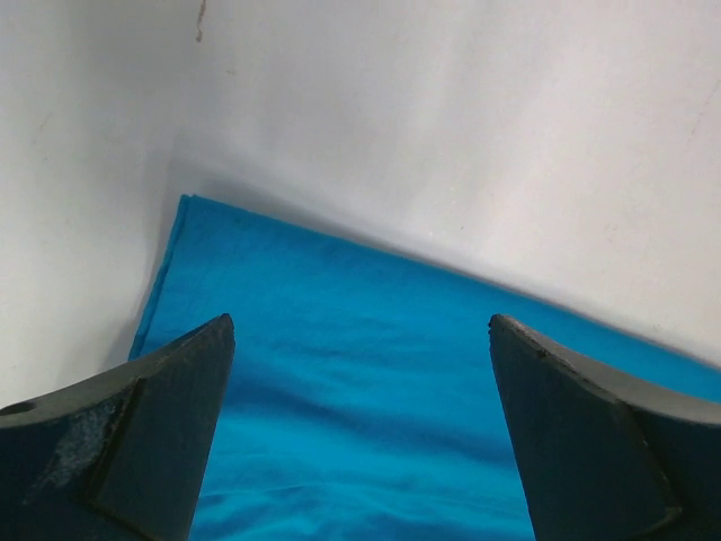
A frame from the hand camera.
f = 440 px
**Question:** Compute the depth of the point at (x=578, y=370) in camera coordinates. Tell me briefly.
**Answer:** 93 millimetres from the camera.

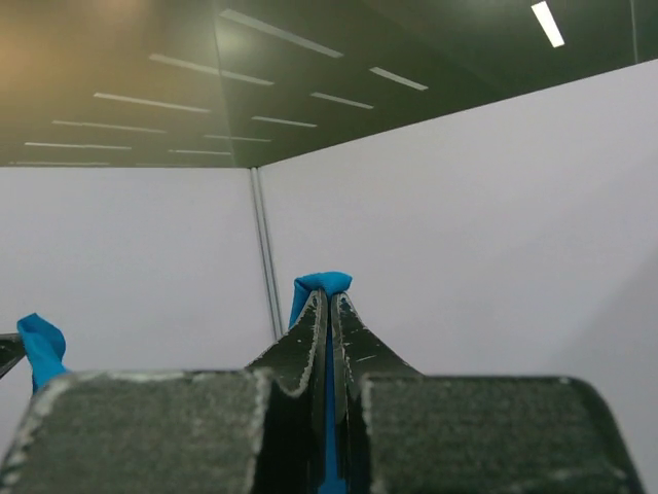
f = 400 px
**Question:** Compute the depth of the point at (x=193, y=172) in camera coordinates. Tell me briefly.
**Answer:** 1038 millimetres from the camera.

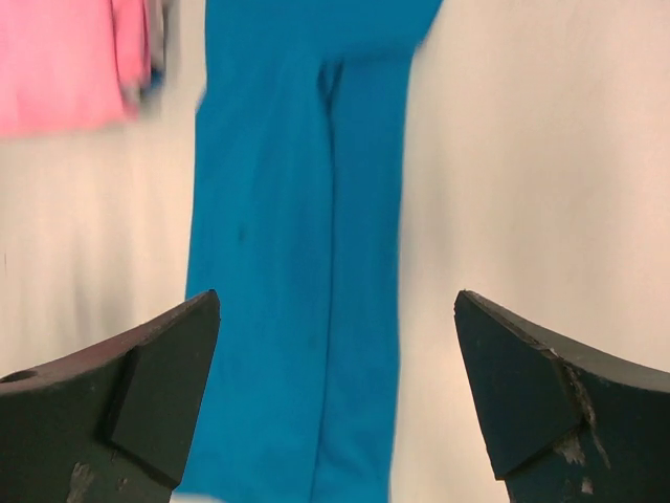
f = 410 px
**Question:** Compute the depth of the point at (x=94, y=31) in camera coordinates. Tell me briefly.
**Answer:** 358 millimetres from the camera.

